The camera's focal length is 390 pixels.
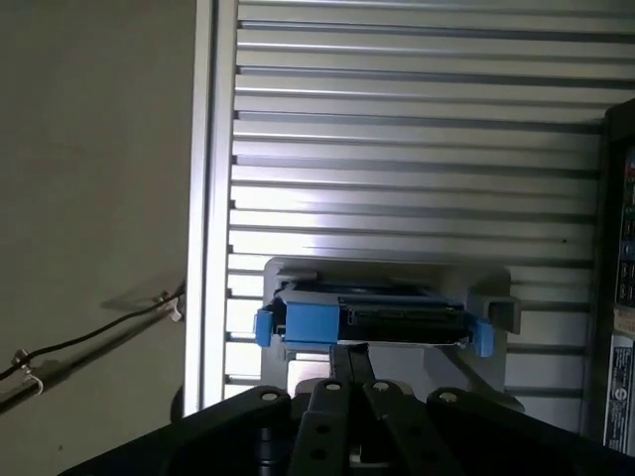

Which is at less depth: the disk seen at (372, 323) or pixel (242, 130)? The disk seen at (372, 323)
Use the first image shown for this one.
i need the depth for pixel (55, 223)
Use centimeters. 118.3 cm
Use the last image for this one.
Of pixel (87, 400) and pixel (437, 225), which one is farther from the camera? Pixel (87, 400)
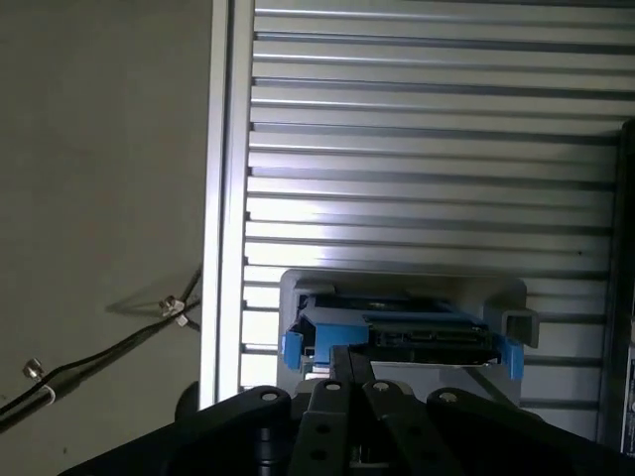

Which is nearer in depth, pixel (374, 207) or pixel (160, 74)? Pixel (374, 207)
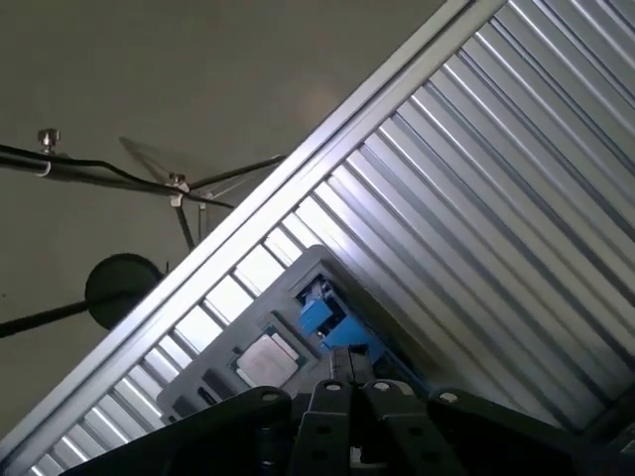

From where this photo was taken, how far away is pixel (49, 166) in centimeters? 43.9 cm
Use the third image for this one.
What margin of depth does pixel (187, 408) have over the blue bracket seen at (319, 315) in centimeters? 14.4 cm
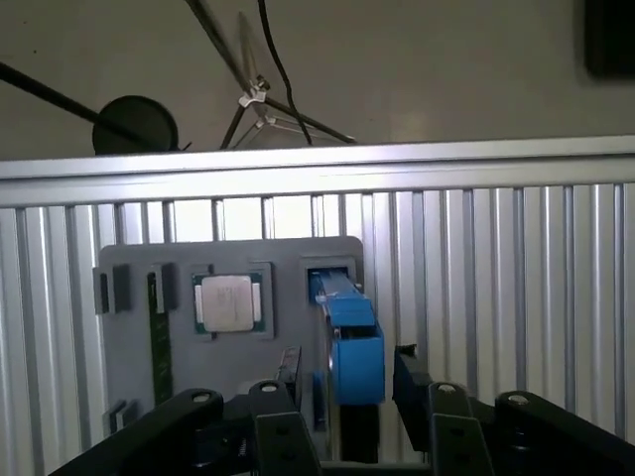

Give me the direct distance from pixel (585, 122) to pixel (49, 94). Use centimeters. 134.3 cm
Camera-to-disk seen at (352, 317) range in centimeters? 16.4 cm
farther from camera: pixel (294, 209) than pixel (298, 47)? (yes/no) No
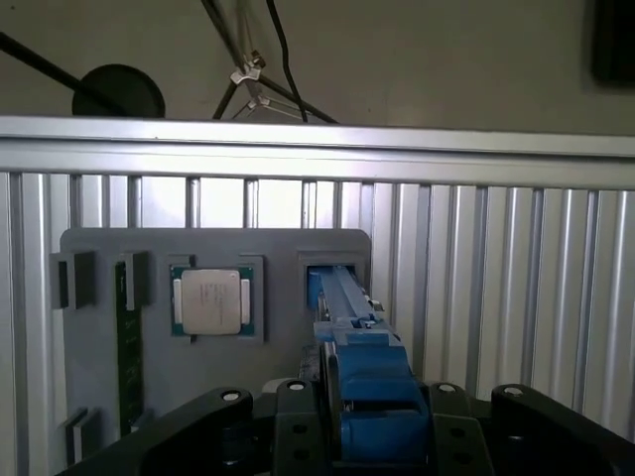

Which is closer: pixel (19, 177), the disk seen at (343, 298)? The disk seen at (343, 298)
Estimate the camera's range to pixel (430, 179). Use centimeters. 27.2 cm
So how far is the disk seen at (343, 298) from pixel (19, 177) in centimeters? 24.3 cm
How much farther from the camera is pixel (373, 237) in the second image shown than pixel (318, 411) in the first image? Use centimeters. 25.4 cm
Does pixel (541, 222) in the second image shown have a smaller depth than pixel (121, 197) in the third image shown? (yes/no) Yes
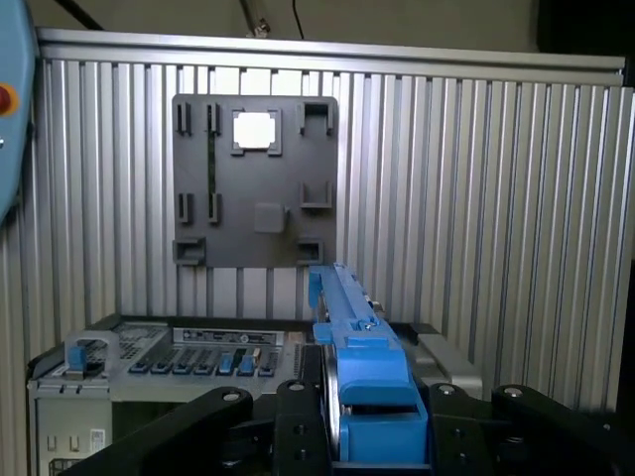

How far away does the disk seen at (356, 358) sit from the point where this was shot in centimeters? 11.1 cm
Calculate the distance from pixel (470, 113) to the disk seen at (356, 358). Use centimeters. 48.6 cm
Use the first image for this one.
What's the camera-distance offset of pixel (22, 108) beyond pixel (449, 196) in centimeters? 83.7 cm
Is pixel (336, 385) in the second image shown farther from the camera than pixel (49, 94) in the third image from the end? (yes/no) No
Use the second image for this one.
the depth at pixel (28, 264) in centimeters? 118.8 cm
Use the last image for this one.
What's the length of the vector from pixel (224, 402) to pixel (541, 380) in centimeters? 57.9 cm
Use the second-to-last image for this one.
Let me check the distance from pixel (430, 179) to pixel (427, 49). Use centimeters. 96.8 cm
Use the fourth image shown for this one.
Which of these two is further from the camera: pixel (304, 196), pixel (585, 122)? Pixel (585, 122)
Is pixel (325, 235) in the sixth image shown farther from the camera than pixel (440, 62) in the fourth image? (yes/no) No
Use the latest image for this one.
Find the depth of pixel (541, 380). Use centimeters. 54.8 cm
